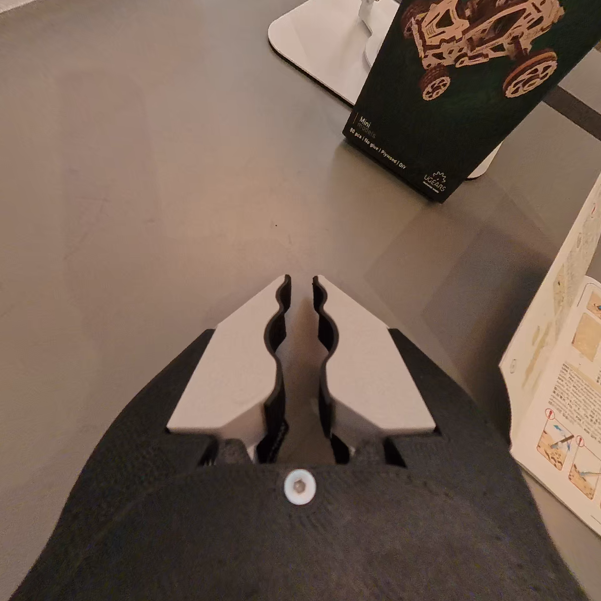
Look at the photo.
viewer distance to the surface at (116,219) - 6.2 in
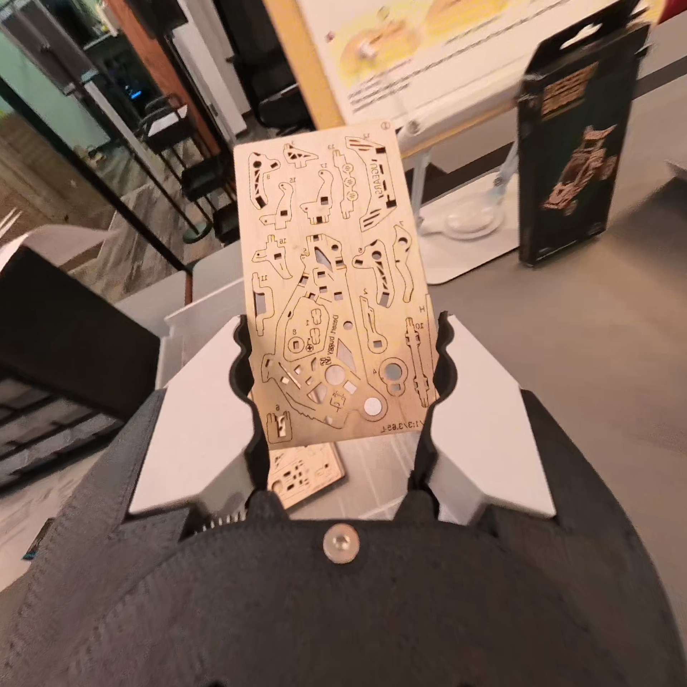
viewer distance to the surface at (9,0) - 51.2 in
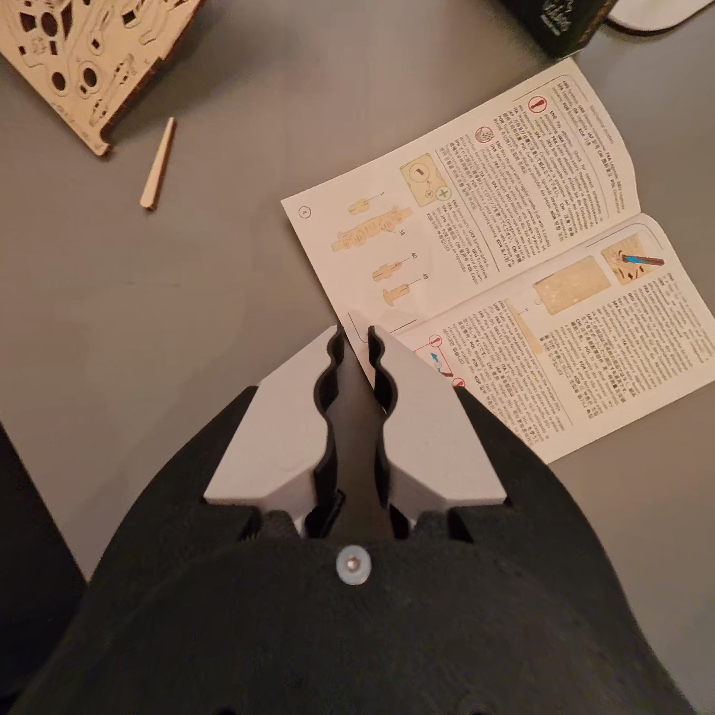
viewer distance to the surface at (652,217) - 6.1 in
